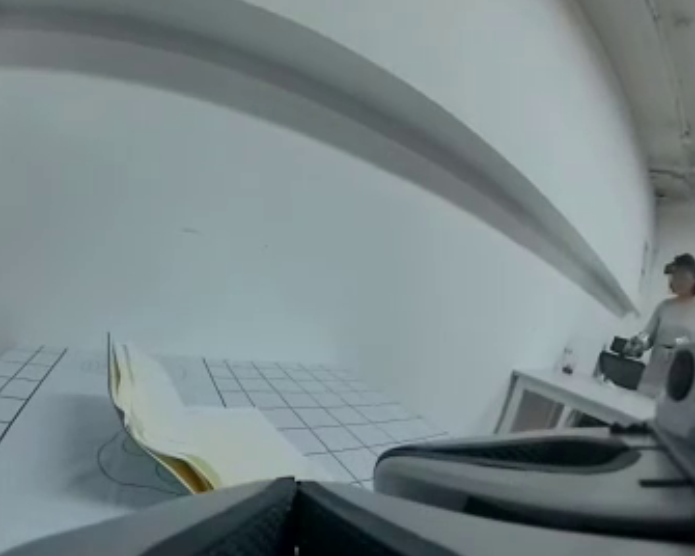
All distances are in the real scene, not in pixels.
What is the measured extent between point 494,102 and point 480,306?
735 millimetres

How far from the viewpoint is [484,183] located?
1180 millimetres

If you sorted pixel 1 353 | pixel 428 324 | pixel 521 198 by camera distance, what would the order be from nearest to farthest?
1. pixel 1 353
2. pixel 428 324
3. pixel 521 198

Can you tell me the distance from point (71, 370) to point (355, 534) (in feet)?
1.939

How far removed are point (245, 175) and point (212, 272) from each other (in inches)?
9.18

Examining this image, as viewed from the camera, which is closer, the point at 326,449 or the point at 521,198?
the point at 326,449

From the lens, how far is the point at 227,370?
61.5cm

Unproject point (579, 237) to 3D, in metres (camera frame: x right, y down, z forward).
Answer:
(1.213, -0.239, 1.511)

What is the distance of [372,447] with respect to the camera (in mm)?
435

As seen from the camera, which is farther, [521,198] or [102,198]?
[521,198]

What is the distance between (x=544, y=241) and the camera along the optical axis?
1.539 metres

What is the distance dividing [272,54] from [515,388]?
1.736m

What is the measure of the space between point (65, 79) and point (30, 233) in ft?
1.059

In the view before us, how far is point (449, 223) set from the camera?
42.41 inches

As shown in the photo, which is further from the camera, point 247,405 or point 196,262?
point 196,262

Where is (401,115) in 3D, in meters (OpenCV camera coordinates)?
(0.159, -0.460, 0.865)

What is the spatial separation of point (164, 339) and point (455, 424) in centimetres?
122.6

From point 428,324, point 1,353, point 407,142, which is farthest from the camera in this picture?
point 428,324

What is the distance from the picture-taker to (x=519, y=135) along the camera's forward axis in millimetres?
1019

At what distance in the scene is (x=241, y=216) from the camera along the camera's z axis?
0.680 m

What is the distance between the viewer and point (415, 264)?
100.4cm

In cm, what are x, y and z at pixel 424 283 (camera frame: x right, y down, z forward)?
(25.2, 1.4, 103.5)

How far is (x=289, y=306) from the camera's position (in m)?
0.767
